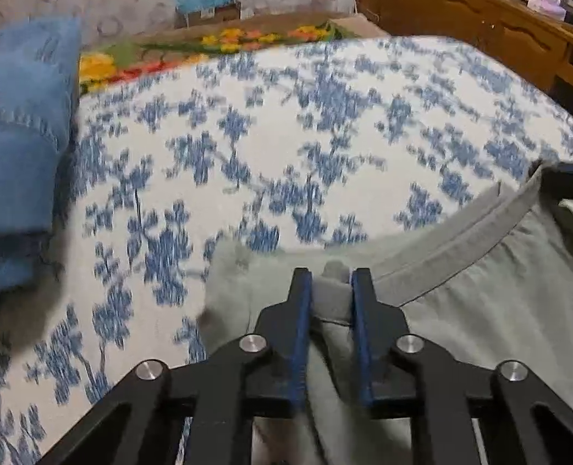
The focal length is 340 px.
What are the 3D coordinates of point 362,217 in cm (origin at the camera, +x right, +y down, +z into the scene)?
(4.6, -0.9, 20.3)

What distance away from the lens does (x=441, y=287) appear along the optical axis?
0.149 m

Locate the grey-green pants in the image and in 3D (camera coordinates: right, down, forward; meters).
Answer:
(478,311), at (0.090, 0.040, 0.141)

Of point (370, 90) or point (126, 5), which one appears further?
point (126, 5)

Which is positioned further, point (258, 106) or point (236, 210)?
point (258, 106)

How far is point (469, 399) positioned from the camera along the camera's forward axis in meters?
0.060

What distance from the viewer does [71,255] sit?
0.612 ft

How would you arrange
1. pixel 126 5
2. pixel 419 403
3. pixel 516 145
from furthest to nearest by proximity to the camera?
pixel 126 5
pixel 516 145
pixel 419 403

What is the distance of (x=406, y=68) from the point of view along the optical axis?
13.19 inches

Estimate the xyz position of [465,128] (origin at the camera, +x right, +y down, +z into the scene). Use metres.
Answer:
(0.159, -0.091, 0.263)

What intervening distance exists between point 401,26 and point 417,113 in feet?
5.986

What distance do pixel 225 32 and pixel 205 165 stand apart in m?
1.134

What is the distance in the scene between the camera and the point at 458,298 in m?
0.146

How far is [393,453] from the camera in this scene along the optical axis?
0.369 feet

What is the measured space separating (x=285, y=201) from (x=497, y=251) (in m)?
0.130

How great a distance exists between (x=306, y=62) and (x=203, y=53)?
0.817 metres

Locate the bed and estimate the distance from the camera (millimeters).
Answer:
(286,136), 255 millimeters

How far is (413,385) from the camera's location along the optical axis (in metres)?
0.068

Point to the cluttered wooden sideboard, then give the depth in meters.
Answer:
(495, 15), 1.057 meters

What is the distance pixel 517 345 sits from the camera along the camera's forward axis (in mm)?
134
